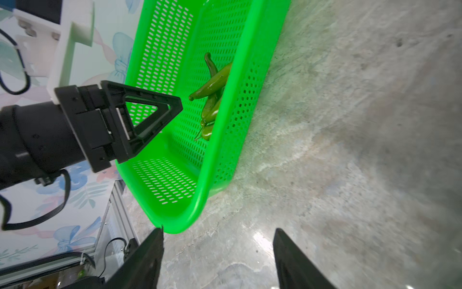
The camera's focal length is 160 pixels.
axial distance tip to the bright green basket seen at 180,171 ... 7.2 inches
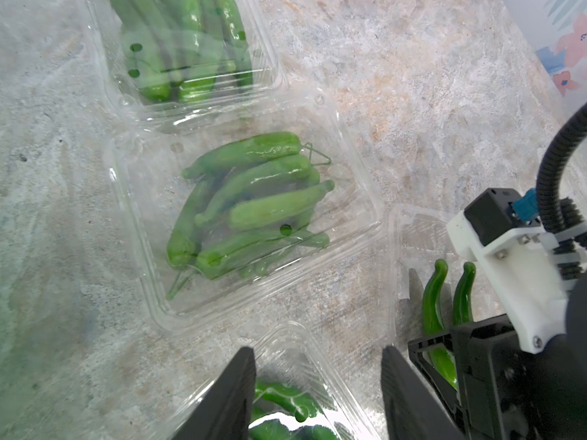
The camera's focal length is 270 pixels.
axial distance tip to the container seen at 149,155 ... 6.3 inches
